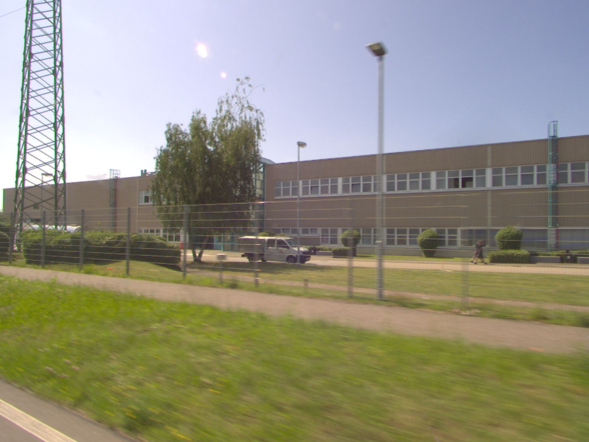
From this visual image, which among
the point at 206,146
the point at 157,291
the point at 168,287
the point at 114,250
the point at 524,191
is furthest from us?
the point at 524,191

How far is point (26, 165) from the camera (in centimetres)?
3084

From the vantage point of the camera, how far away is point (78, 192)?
64325 millimetres

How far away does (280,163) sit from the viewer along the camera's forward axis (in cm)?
4515

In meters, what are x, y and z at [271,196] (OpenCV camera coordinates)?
(-2.80, -2.89, 45.62)

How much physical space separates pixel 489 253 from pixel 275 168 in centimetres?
2578

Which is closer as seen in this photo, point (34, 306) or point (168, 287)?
point (34, 306)

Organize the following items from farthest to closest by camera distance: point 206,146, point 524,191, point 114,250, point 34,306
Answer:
point 524,191, point 206,146, point 114,250, point 34,306

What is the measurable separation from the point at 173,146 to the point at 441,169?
25.3m

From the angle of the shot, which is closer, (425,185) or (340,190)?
(425,185)

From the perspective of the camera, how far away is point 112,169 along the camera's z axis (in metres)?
59.2

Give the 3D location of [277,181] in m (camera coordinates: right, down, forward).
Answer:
(-1.94, -4.52, 45.21)

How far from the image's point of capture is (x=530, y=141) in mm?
32419

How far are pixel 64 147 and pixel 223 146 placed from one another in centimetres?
1576

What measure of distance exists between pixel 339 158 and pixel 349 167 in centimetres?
153

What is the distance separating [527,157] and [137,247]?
32.3 metres

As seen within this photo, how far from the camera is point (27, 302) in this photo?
24.1 ft

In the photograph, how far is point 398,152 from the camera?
38132 millimetres

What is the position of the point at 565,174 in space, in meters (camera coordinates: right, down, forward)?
(23.33, -3.89, 31.14)

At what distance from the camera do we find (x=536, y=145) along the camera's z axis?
3218 cm

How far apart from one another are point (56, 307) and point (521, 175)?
1422 inches

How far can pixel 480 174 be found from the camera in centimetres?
3437

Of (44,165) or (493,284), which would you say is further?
(44,165)
